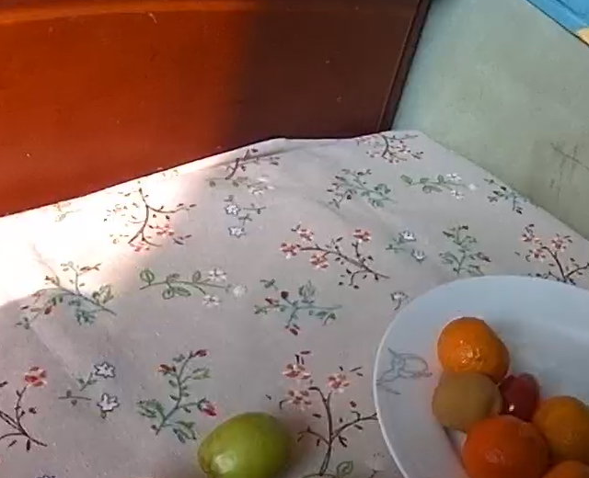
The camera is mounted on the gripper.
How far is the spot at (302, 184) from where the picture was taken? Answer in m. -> 0.430
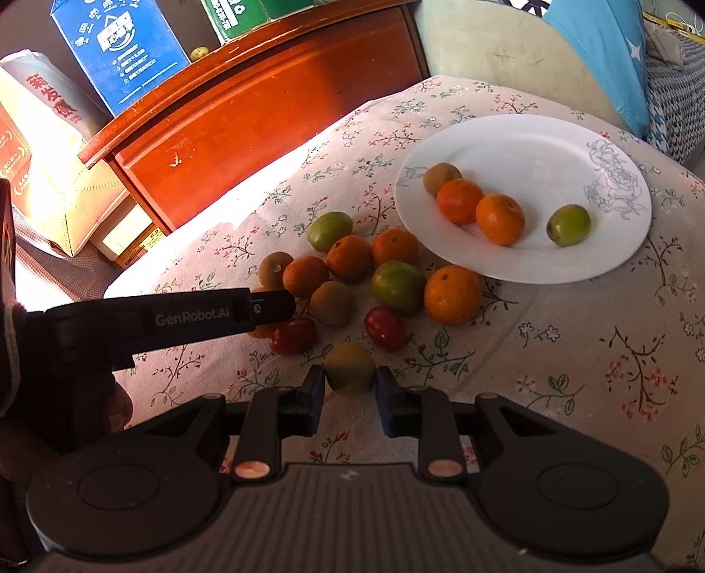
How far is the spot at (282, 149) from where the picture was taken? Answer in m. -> 0.396
